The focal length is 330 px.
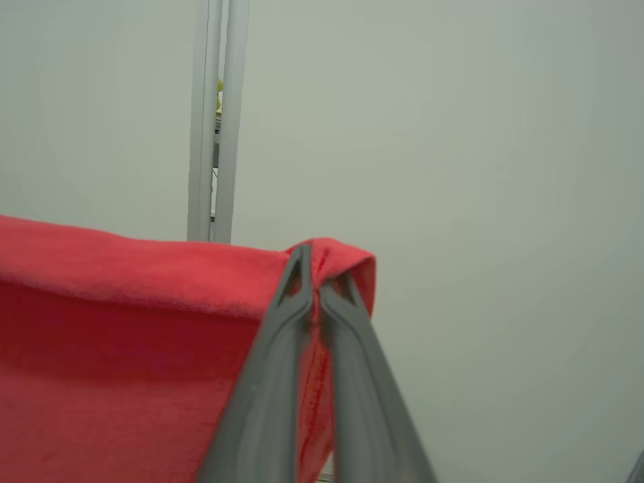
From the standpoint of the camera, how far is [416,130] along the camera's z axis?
1.803ft

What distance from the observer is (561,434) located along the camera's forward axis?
2.342ft

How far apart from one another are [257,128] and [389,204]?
0.26m

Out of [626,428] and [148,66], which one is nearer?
[148,66]

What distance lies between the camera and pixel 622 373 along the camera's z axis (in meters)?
0.68

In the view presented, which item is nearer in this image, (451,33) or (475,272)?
(451,33)

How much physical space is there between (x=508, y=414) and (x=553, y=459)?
0.18 m

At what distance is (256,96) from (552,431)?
36.35 inches

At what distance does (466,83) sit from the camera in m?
0.53

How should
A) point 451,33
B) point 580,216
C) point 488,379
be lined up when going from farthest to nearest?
1. point 488,379
2. point 580,216
3. point 451,33

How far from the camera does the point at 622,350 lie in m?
0.66

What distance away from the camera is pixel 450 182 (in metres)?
0.57

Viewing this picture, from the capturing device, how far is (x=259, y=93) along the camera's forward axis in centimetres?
53.7

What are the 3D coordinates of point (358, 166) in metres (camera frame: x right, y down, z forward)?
(0.063, -0.130, 0.568)

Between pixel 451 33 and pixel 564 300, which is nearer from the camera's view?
pixel 451 33

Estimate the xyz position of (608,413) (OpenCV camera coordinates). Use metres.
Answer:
(0.638, 0.384, 0.703)

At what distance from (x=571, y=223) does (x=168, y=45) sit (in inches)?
29.96

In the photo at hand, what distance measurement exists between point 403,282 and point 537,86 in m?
0.40

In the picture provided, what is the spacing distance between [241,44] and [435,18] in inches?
12.17

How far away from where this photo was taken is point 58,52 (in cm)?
50.6

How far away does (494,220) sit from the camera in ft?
1.94

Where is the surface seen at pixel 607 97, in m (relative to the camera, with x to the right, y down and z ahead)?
(0.478, -0.241, 0.527)

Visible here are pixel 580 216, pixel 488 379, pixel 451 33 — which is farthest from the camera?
pixel 488 379
